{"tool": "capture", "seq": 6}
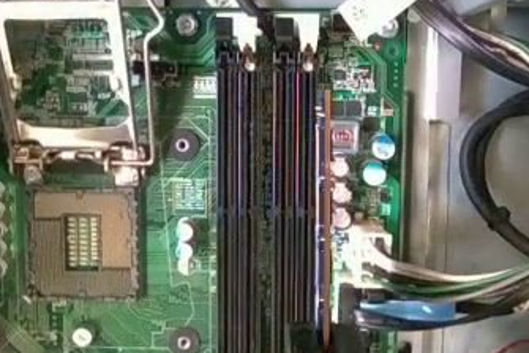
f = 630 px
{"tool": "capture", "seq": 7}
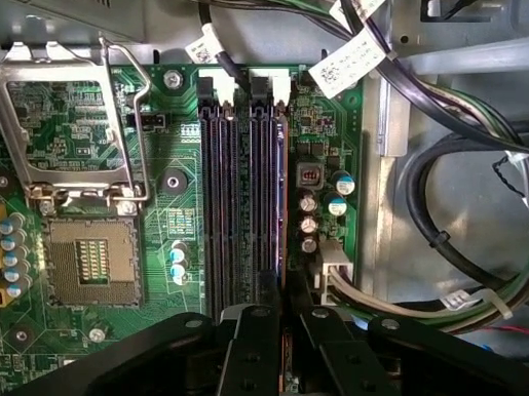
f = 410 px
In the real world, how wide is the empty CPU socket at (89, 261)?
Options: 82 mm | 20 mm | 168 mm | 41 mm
41 mm

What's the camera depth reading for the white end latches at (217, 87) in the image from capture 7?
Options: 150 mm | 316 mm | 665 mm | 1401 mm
150 mm

